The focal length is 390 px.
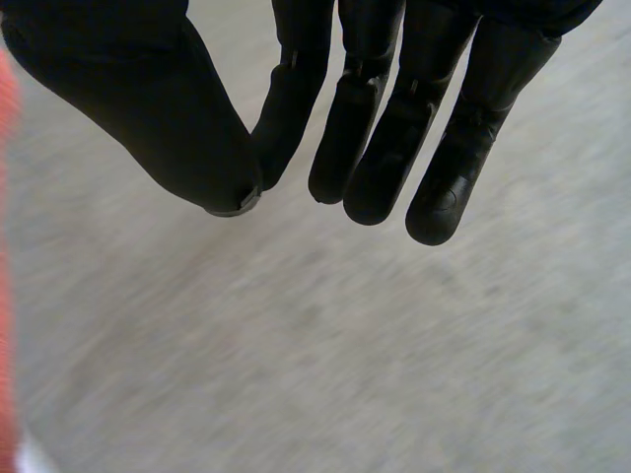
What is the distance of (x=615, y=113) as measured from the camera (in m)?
0.604

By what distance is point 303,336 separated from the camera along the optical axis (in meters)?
0.546

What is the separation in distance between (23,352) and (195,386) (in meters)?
0.263

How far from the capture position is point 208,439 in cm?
52.1

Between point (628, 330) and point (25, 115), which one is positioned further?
point (25, 115)

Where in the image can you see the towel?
[5,355]

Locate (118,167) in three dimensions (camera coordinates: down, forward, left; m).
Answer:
(-0.107, 0.621, 0.311)

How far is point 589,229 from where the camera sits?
56.2 cm

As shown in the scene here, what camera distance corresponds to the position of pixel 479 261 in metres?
0.559

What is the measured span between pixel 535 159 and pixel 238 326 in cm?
51.4

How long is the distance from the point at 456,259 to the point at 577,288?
17.1 centimetres

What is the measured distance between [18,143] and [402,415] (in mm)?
736

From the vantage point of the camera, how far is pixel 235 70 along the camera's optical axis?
65.2 centimetres

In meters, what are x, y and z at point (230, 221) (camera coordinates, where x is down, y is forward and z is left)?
(-0.018, 0.590, 0.124)

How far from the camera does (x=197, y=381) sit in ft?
1.768

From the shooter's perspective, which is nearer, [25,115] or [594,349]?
[594,349]

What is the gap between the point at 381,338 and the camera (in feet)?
1.773
